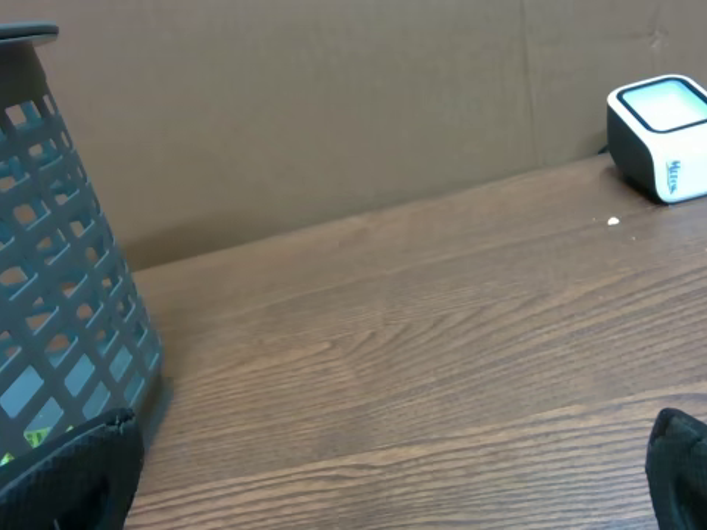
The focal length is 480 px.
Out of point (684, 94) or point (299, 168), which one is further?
point (299, 168)

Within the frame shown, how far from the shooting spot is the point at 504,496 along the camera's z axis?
252mm

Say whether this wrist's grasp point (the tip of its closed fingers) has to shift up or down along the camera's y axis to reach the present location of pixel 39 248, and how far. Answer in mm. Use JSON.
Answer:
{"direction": "up", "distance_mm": 44}

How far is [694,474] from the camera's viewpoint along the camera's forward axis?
0.246ft

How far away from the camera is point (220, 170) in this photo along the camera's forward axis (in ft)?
2.096

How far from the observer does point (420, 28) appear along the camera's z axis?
21.07 inches

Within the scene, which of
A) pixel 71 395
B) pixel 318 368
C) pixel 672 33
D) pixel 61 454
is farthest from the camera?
pixel 672 33

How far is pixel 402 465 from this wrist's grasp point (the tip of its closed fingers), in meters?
0.215

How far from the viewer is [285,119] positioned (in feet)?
1.966

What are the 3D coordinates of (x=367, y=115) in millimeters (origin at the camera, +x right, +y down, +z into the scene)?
(18, -184, 589)

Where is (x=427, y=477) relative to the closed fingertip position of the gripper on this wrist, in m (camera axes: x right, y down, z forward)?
(0.038, 0.091, 0.182)

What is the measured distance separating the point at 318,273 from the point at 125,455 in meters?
0.445

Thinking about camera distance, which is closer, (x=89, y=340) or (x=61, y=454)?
(x=61, y=454)

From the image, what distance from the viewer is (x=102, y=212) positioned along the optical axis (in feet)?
1.145

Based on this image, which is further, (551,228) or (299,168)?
(299,168)

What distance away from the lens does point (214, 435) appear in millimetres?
363

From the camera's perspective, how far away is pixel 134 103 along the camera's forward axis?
60.3 cm

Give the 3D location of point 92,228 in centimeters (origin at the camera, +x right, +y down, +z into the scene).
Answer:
(-17.5, -2.4, 33.3)

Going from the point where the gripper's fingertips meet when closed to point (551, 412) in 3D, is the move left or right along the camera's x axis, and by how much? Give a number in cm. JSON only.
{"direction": "right", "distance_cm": 11.7}

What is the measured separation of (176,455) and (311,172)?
386 mm

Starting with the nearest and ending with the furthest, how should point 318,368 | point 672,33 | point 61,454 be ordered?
point 61,454, point 318,368, point 672,33

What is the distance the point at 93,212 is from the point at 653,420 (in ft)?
1.242

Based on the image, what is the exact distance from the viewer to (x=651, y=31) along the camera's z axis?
0.518 meters

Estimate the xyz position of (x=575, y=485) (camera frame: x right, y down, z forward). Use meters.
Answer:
(0.118, 0.118, 0.245)

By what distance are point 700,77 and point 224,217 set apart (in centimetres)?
62.5

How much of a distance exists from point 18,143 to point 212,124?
346 mm

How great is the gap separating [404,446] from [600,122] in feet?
1.586
